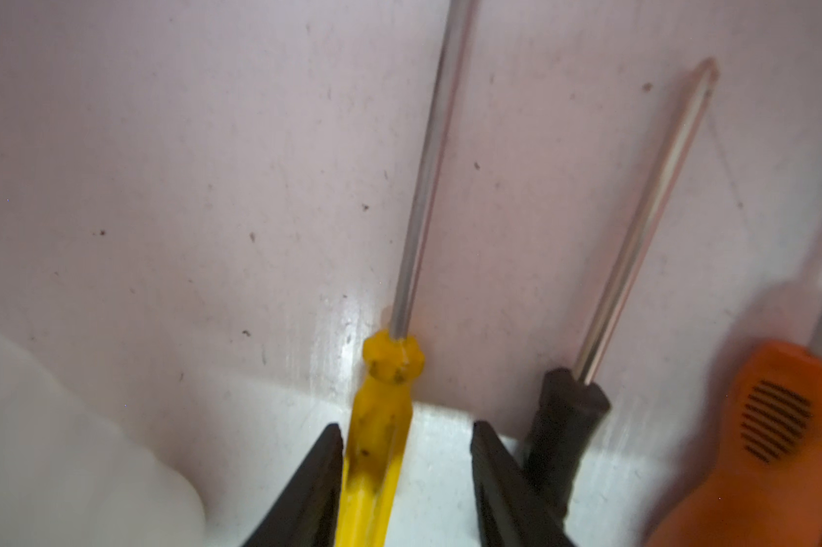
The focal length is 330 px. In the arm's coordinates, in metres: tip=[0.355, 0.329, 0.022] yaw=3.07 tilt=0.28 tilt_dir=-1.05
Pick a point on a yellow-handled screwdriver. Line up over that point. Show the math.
Yellow-handled screwdriver: pixel (382, 411)
Going straight down, the gripper lands at: (420, 424)
Gap right in the image ≈ -0.008 m
Gap up in the image ≈ 0.012 m
Image right, in the arm's axes = (cos(yaw), sin(yaw)) = (cos(3.07), sin(3.07)) = (-0.997, 0.072)
Image up, in the arm's axes = (-sin(yaw), cos(yaw)) = (-0.072, -0.997)
Move = gap right × image right + gap up × image up = -0.008 × (-0.997, 0.072) + 0.012 × (-0.072, -0.997) = (0.007, -0.013) m
Goal = tip + move = (0.355, 0.329) + (0.007, -0.013) = (0.362, 0.316) m
Distance to move = √(0.007² + (-0.013)²) = 0.015 m
Lined up before the move (within 0.02 m)? 0.015 < 0.02, so yes
